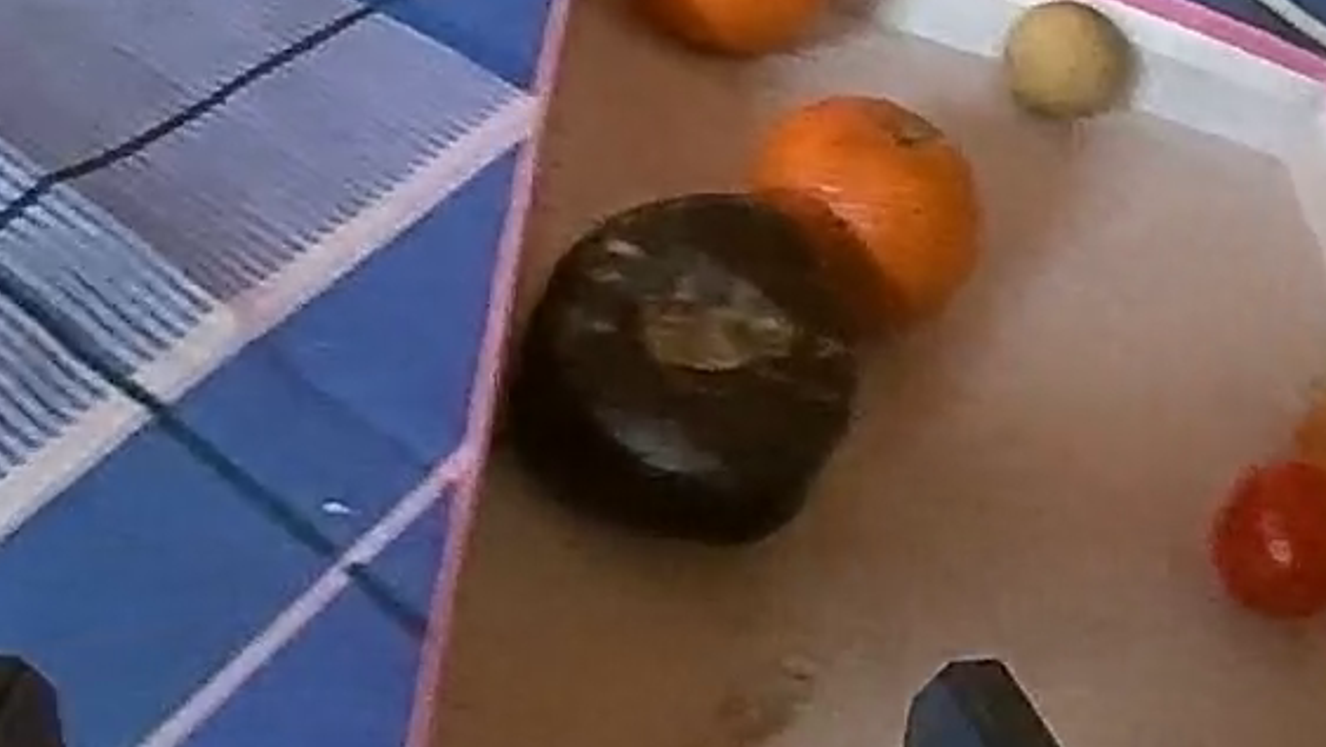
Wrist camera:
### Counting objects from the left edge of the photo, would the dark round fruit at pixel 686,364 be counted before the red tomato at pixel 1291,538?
yes

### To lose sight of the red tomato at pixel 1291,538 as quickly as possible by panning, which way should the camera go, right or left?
left

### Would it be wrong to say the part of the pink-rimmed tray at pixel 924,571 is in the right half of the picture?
no

